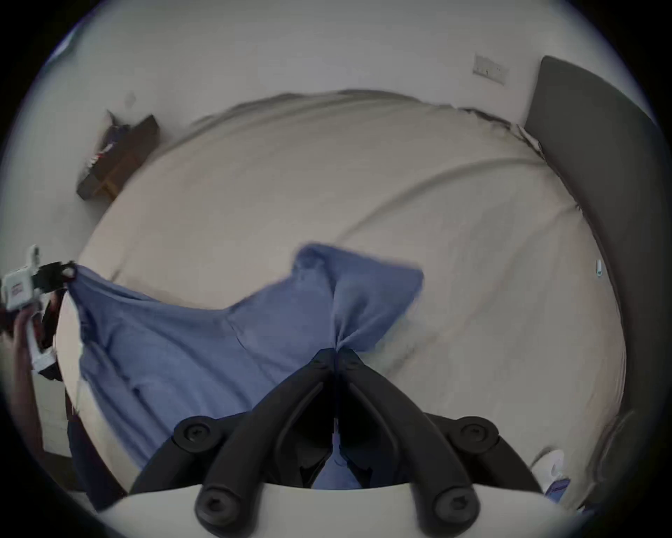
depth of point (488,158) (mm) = 357
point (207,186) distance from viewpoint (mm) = 381
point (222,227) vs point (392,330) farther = point (222,227)
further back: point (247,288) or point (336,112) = point (336,112)
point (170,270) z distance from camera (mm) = 274
